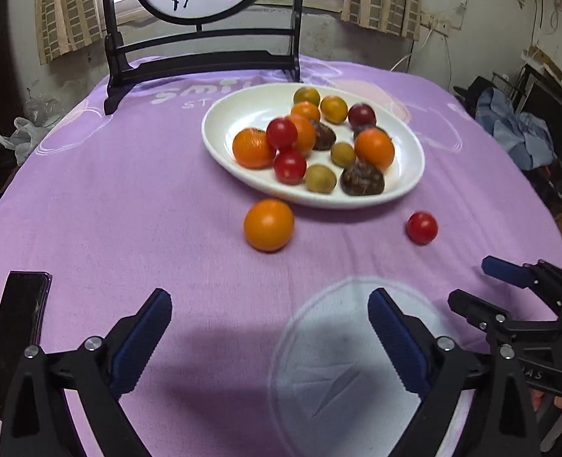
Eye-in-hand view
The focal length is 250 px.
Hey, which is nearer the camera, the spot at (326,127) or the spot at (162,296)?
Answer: the spot at (162,296)
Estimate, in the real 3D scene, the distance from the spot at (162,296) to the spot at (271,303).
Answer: 0.085 m
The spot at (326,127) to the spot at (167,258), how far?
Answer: 0.214 m
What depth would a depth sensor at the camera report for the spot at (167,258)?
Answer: 0.184 m
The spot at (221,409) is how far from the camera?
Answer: 0.123 m
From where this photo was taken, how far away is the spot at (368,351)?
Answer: 0.152 m
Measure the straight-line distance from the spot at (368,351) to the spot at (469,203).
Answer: 0.235 m
